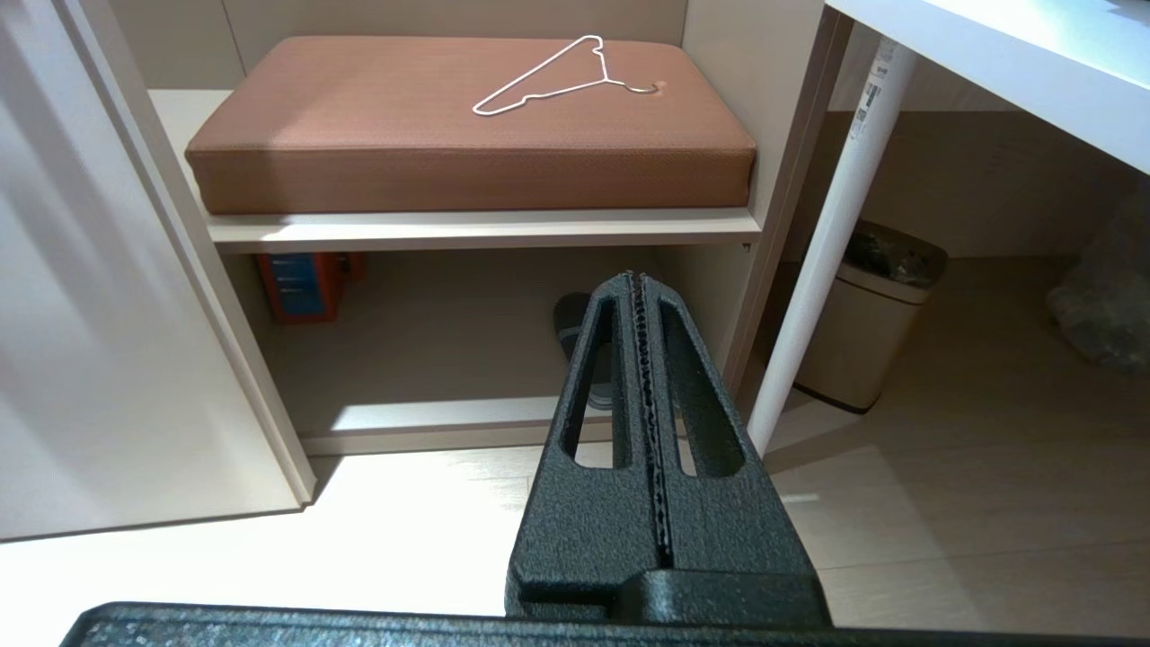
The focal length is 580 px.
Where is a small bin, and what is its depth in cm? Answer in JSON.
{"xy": [892, 266], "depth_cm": 91.5}
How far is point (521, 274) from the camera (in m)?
1.221
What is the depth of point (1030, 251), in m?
1.496
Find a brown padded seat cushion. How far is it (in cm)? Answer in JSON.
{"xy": [345, 133], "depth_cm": 68.9}
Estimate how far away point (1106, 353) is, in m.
1.195
